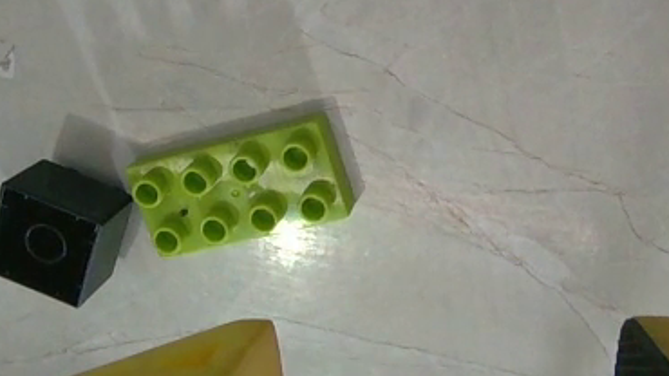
**Question:** Filling the blank in 'the black brick at (x=49, y=232) is to the ___ of the lime green brick at (x=243, y=179)', which word makes it false, right or left?
**Answer:** Right

**Question:** For a grab at the centre of this view, which way should the robot correct to get the black brick at (x=49, y=232), right or left?
**Answer:** Left

